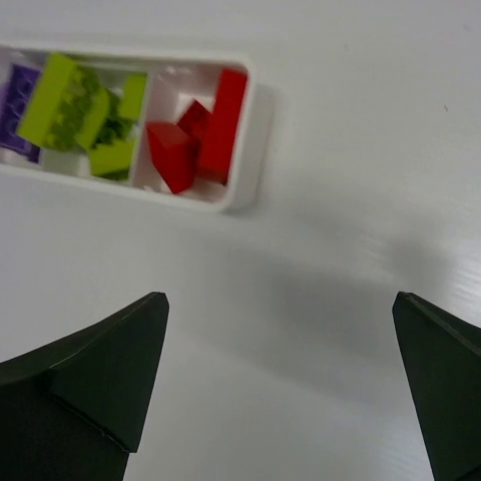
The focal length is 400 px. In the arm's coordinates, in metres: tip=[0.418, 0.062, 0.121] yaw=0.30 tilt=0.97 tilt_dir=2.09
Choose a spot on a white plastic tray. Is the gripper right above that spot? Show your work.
White plastic tray: at (182, 77)
Where the gripper would land: (338, 291)
Error right in the picture ≈ -0.100 m
Error up in the picture ≈ 0.149 m
Picture right, in the arm's axes = (cos(yaw), sin(yaw)) = (cos(0.30), sin(0.30)) = (0.955, 0.296)
Picture up, in the arm's axes = (-sin(yaw), cos(yaw)) = (-0.296, 0.955)
Move = error right · picture right + error up · picture up = -0.100 · (0.955, 0.296) + 0.149 · (-0.296, 0.955) = (-0.140, 0.113) m
Target = tip + move = (0.418, 0.062) + (-0.140, 0.113) = (0.278, 0.175) m
Distance to move = √((-0.140)² + 0.113²) = 0.180 m
Lined up (within 0.02 m)? 0.180 ≥ 0.02, so no
